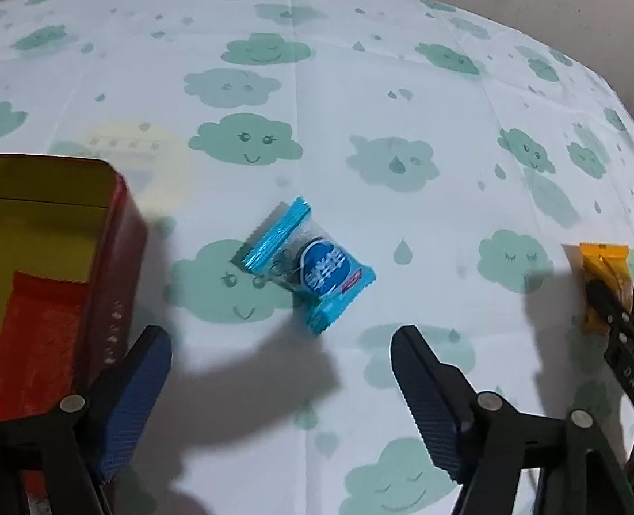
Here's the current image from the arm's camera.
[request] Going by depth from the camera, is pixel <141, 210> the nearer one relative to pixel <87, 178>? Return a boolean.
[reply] false
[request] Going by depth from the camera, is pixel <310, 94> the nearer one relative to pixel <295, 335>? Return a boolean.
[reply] false
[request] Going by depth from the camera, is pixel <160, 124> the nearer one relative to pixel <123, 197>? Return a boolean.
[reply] false
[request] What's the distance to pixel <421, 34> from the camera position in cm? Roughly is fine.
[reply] I'd say 30cm.
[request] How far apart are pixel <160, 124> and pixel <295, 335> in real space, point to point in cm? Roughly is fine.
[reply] I'd say 16cm.
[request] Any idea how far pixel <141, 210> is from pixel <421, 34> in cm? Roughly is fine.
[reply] Around 32cm.
